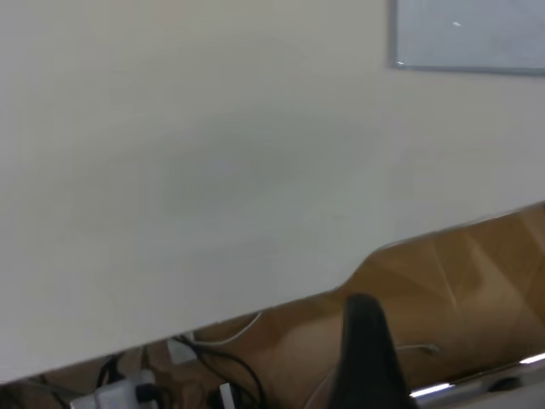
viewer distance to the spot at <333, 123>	18.1 in.
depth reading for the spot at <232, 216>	17.2 in.
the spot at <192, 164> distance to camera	17.7 in.
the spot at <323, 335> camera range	47.4 in.
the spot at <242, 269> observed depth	16.8 in.
